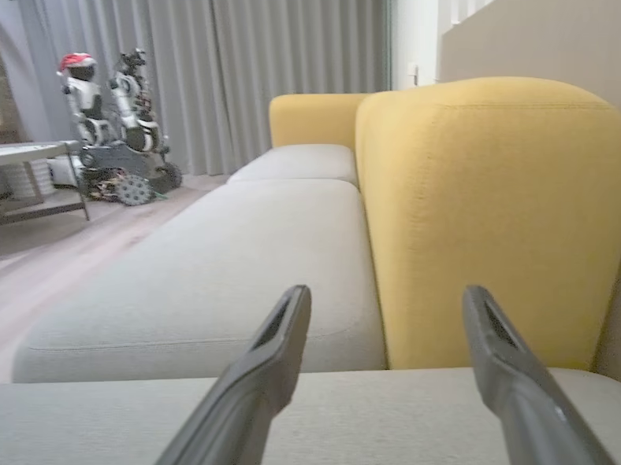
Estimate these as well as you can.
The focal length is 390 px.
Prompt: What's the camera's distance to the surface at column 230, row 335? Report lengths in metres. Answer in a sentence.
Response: The surface at column 230, row 335 sits about 0.585 m away.

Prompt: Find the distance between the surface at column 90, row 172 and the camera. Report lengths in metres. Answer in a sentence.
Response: I'd say 2.982 m.

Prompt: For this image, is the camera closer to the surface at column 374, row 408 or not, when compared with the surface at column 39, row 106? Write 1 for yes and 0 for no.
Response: 1

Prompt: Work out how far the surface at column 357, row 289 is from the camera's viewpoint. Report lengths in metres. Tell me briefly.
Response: 0.689 m.

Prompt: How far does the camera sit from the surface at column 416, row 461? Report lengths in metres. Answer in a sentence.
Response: It's about 0.296 m away.

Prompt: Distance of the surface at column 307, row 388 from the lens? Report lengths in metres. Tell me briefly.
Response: Maybe 0.412 m.

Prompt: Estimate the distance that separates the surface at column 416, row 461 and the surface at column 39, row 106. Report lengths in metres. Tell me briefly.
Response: ~4.250 m

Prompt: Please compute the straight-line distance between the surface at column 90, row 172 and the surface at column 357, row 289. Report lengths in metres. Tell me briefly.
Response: Best guess: 2.819 m.

